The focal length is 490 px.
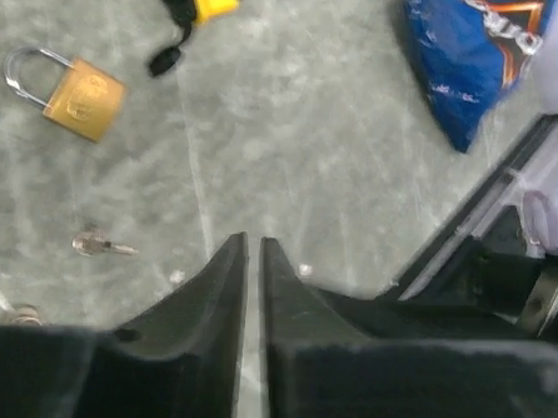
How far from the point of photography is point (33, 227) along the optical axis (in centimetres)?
25.6

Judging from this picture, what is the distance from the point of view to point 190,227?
1.029 ft

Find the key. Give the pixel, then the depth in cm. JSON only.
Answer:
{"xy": [101, 245], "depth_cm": 27.8}

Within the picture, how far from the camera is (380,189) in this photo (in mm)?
426

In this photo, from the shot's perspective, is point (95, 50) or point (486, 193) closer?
point (95, 50)

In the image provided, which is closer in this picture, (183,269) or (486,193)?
(183,269)

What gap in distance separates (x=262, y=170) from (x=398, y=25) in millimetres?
202

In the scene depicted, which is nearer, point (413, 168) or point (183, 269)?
point (183, 269)

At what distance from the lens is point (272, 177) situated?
0.352 metres

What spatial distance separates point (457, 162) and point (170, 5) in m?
0.331

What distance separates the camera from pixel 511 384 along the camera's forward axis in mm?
32

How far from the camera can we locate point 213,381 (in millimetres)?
62

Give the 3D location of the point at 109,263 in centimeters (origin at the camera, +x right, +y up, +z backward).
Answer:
(-9.8, -3.1, -28.2)

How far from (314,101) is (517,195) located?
32.3 cm

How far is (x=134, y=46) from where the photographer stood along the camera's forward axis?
0.933 ft

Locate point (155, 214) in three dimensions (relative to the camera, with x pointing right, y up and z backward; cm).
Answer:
(-7.5, -0.3, -29.8)

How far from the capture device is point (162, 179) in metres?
0.300

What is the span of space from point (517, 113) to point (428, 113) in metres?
0.180
